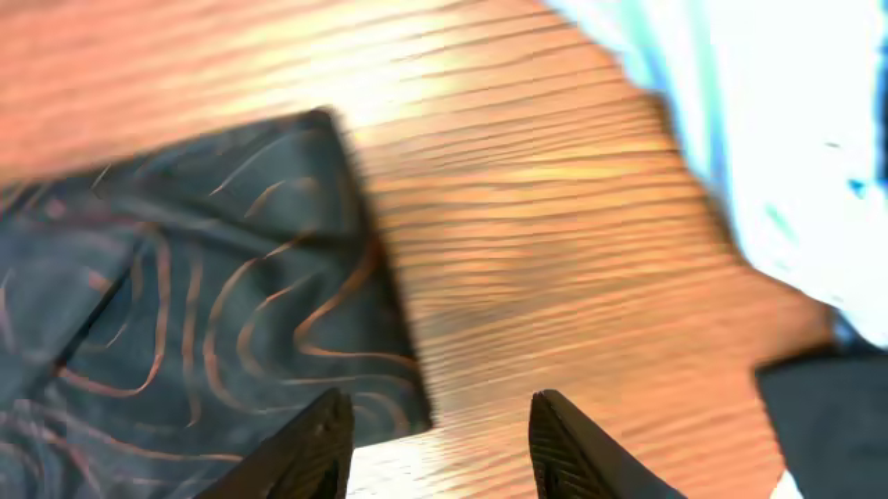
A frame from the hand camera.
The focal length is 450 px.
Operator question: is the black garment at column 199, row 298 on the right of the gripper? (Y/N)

N.

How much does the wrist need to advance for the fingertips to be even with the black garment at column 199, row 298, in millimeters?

100mm.

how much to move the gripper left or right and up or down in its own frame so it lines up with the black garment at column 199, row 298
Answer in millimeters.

Left by 108mm, down by 32mm.

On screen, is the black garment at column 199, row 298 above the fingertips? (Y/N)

Y.

